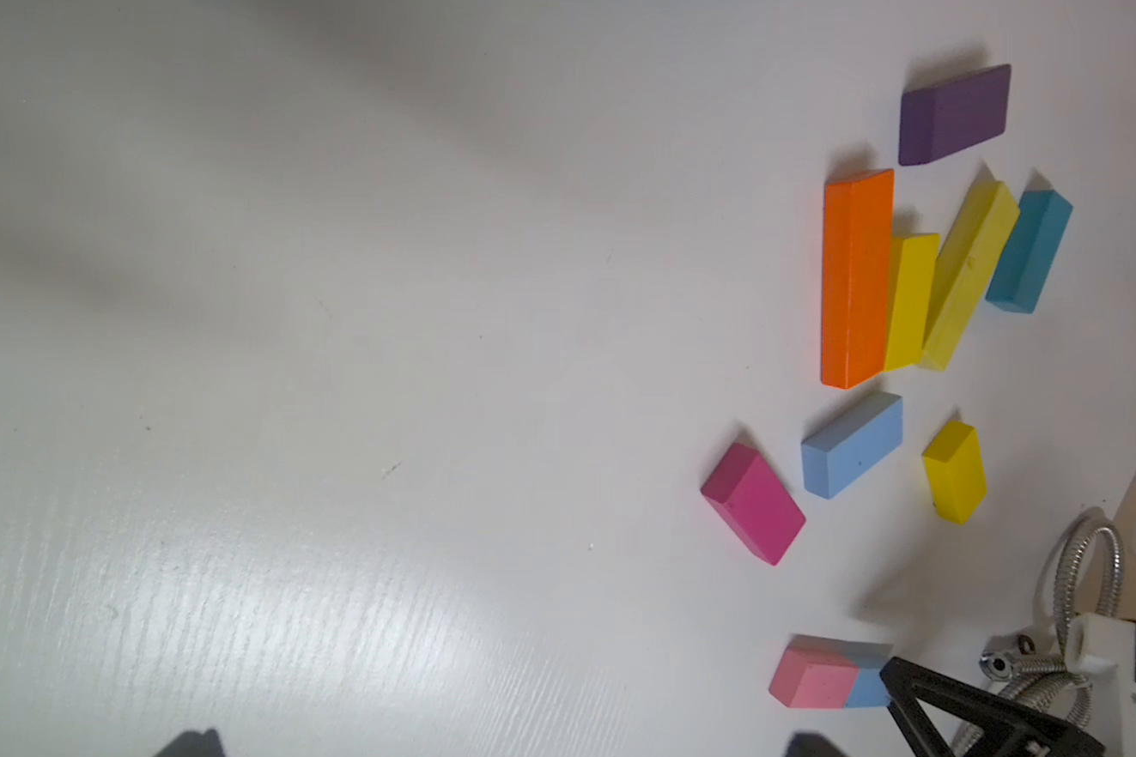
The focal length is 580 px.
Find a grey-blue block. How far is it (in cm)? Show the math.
Location: (862, 433)
Opposite edges: (804, 480), (901, 405)
Size in pixels = sqrt((901 - 804)^2 + (480 - 405)^2) = 123 px
True size: about 6.5 cm
Distance = focal length * true size / size in pixels = 580 * 6.5 / 123 = 30.7 cm
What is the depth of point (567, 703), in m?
0.26
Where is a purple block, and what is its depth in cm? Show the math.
Location: (954, 115)
Opposite edges: (945, 83), (964, 149)
Size in pixels = sqrt((964 - 945)^2 + (149 - 83)^2) = 69 px
True size: about 3.0 cm
Distance = focal length * true size / size in pixels = 580 * 3.0 / 69 = 25.2 cm
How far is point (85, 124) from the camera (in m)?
0.14
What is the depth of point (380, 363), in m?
0.18
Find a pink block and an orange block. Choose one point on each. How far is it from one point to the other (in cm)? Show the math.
Pink block: pixel (748, 494), depth: about 26.4 cm
Orange block: pixel (857, 197), depth: about 24.7 cm
Difference in the image plane: about 12.8 cm
Depth difference = 26.4 - 24.7 = 1.7 cm
Straight-line distance = sqrt(difference in the image plane^2 + depth difference^2) = sqrt(12.8^2 + 1.7^2) = 12.9 cm
